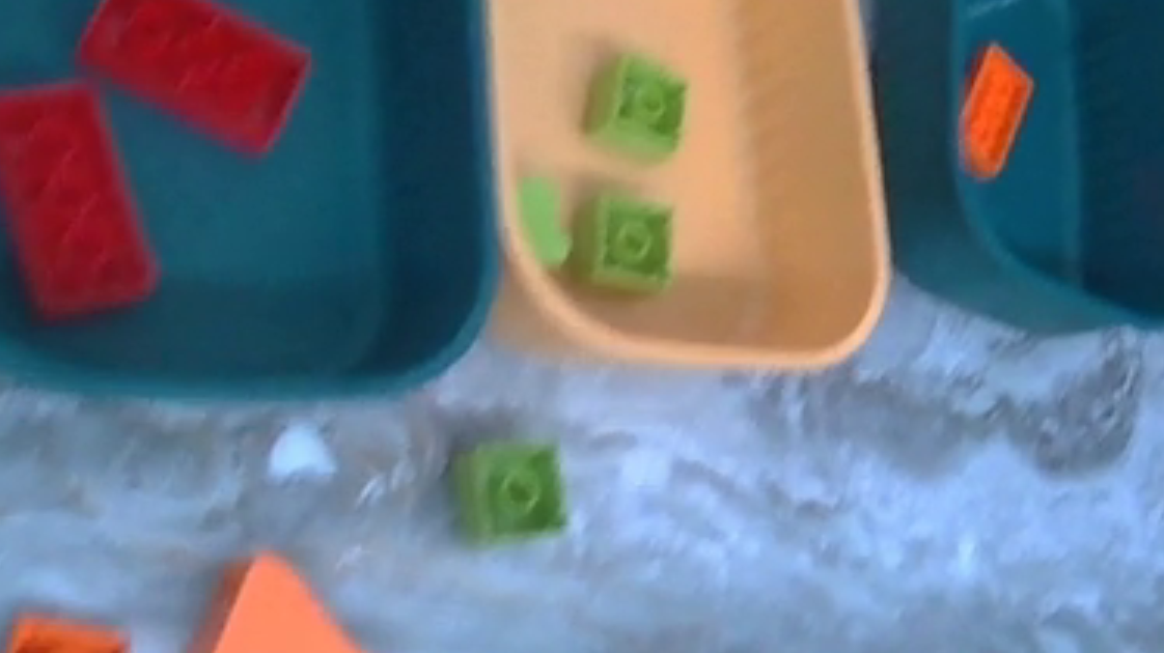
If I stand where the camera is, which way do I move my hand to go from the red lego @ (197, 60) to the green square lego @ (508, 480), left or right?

right

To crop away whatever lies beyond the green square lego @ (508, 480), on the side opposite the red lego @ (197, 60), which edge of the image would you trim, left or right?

right

